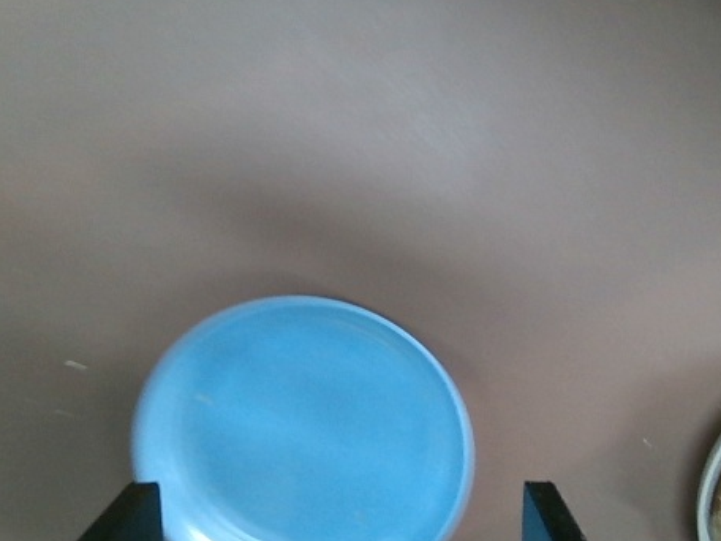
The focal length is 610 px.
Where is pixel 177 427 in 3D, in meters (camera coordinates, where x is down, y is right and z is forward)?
(0.097, -0.112, 0.382)

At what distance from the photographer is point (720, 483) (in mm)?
381

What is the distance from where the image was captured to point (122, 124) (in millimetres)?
351

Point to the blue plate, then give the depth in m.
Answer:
(299,431), 0.386 m

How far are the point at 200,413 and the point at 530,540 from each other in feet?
0.921

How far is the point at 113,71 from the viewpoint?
13.58 inches

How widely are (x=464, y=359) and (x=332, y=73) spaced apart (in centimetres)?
18.8

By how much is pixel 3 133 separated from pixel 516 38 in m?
0.295

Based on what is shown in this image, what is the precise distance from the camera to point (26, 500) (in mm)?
403

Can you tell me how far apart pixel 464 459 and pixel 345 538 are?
0.099 metres

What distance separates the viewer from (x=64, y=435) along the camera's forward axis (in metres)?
0.393

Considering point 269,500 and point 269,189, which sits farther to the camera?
point 269,500

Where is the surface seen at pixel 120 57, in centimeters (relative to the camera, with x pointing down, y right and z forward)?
(-11.9, -13.3, 34.3)

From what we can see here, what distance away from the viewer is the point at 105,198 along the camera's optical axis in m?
0.360

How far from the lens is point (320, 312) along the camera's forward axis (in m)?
0.359

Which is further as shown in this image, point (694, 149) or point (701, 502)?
point (701, 502)

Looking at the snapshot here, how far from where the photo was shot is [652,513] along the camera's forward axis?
0.404 m

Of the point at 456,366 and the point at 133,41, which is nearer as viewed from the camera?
the point at 133,41
